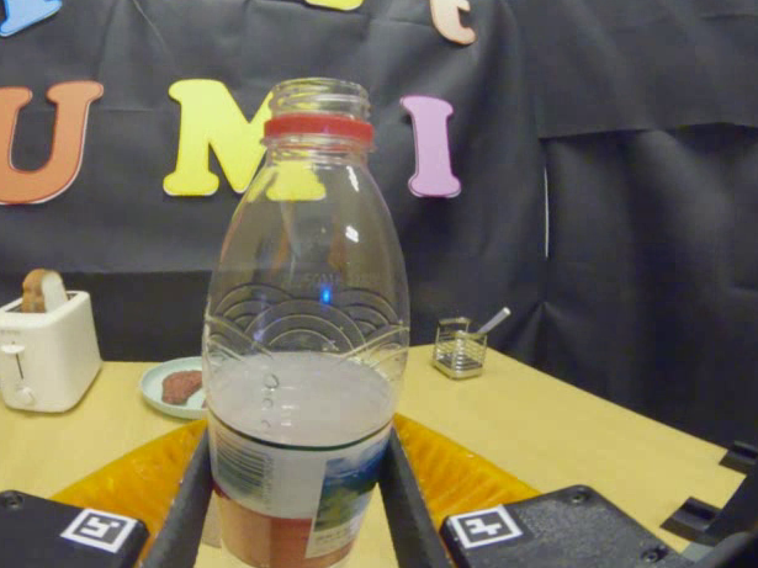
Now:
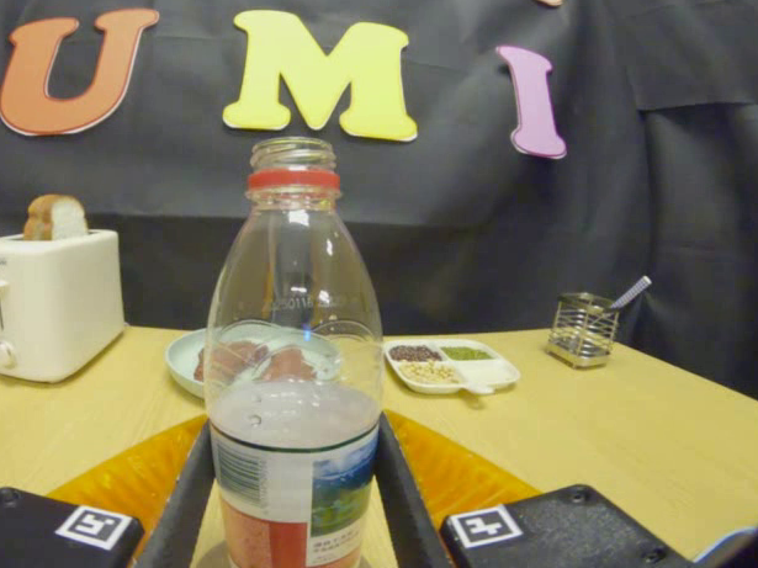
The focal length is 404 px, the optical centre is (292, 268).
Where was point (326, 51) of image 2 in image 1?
[247, 117]
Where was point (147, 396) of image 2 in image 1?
[131, 417]
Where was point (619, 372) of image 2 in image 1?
[490, 382]
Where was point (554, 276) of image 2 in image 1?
[449, 296]
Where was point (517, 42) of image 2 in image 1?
[423, 88]
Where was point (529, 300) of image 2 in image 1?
[424, 319]
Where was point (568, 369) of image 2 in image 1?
[448, 380]
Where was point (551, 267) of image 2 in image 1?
[447, 289]
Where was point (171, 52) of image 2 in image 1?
[116, 124]
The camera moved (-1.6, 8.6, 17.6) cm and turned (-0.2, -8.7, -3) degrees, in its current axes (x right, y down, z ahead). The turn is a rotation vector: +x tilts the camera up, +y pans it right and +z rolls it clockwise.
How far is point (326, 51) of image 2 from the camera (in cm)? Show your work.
In image 1: (247, 117)
Lens distortion: too large to triangulate
Depth ≈ 65.5 cm
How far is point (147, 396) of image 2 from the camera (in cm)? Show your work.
In image 1: (131, 417)
Lens distortion: too large to triangulate
Depth ≈ 37.1 cm
